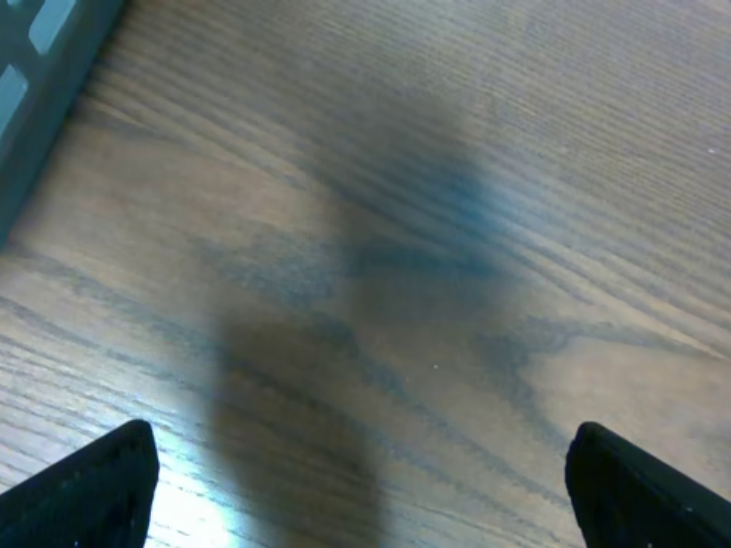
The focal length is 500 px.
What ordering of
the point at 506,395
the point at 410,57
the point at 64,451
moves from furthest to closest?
the point at 410,57 → the point at 506,395 → the point at 64,451

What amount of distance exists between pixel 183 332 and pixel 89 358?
33 millimetres

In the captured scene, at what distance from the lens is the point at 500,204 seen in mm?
215

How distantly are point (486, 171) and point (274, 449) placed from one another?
0.14 m

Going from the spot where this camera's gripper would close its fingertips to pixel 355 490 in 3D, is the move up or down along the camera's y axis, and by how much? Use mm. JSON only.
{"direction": "down", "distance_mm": 46}

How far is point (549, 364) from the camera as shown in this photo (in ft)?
0.67

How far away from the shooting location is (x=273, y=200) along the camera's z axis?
0.20 metres

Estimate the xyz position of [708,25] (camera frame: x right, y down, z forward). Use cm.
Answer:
(17.9, -13.0, 25.8)

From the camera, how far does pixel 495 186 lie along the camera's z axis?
216 millimetres

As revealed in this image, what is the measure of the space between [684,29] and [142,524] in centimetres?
31.4

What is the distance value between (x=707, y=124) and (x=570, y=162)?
8.1 cm

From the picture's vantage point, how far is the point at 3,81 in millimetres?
147

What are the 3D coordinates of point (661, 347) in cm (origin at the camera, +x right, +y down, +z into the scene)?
(12.8, 3.2, 21.5)

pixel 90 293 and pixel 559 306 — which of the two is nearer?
pixel 90 293

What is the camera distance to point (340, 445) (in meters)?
0.18

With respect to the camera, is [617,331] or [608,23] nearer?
[617,331]

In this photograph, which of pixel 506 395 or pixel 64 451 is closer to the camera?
pixel 64 451

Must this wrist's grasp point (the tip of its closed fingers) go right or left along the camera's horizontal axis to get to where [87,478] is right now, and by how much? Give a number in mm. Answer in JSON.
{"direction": "left", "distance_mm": 41}

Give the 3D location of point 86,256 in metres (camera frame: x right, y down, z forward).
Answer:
(-0.104, -0.007, 0.181)

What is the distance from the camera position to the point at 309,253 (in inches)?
7.71

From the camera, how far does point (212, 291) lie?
0.611 feet

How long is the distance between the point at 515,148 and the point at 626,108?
2.53 inches

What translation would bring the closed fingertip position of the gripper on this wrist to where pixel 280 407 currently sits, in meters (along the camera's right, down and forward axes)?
(-0.029, 0.015, 0.087)

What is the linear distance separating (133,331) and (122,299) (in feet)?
0.04

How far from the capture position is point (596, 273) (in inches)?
8.52

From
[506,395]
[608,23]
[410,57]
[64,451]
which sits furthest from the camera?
[608,23]

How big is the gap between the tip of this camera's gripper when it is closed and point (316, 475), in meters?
0.09
